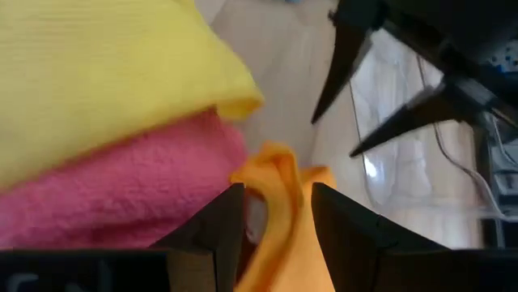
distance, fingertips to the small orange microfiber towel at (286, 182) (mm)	15
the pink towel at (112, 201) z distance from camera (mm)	80
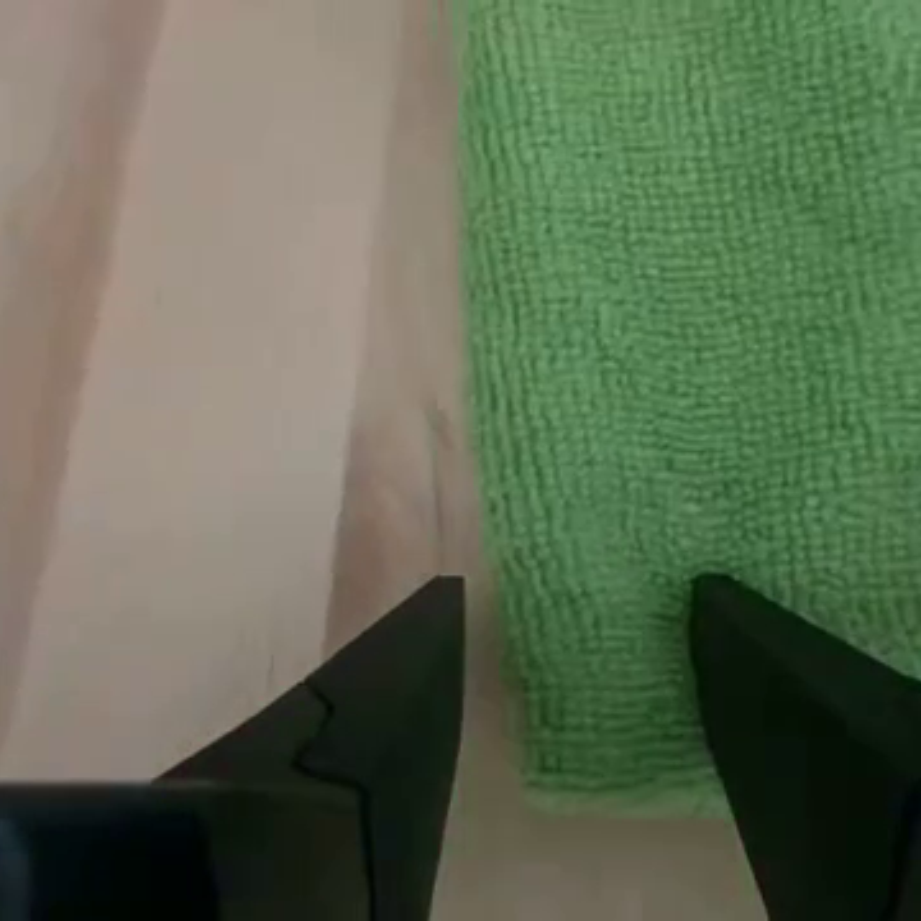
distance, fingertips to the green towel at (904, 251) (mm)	67
